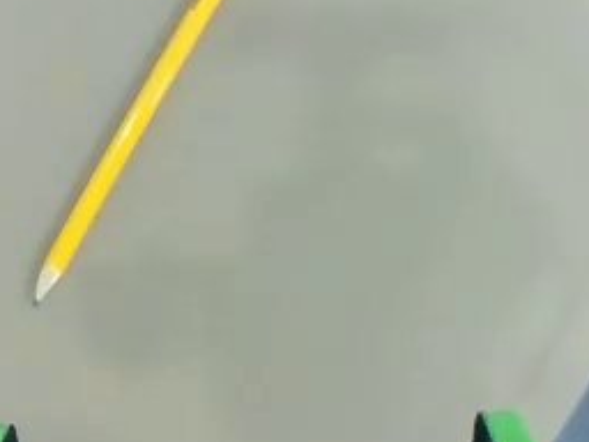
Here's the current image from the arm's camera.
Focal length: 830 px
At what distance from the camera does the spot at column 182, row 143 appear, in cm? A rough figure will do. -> 30 cm
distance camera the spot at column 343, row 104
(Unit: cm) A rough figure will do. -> 31 cm
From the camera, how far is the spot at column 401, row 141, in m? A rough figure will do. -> 0.32 m
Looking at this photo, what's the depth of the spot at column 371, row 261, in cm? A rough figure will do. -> 32 cm
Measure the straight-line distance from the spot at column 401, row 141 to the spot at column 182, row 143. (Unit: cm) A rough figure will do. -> 8 cm
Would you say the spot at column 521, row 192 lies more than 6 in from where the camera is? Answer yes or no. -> yes
